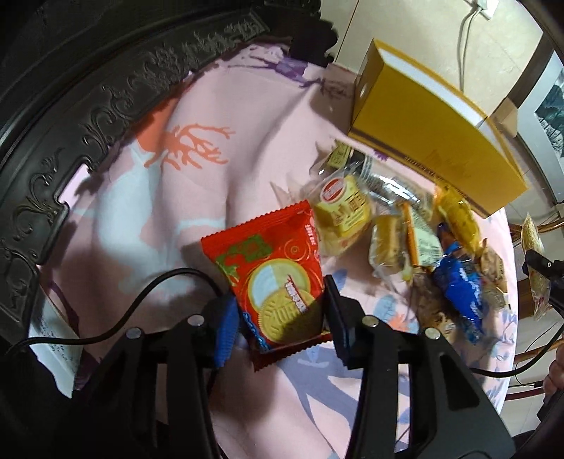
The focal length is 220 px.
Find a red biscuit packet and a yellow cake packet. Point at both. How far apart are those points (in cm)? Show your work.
Red biscuit packet: pixel (271, 272), depth ≈ 10.7 cm
Yellow cake packet: pixel (342, 212), depth ≈ 16.5 cm
Difference in the image plane ≈ 6.2 cm
Depth difference = 16.5 − 10.7 = 5.8 cm
Straight-line distance = √(difference in the image plane² + depth difference²) = √(6.2² + 5.8²) = 8.5 cm
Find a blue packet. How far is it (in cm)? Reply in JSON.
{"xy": [461, 293], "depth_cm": 14.2}
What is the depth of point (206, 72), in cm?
27.1
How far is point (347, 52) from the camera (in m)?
0.394
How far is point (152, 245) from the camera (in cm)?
15.7
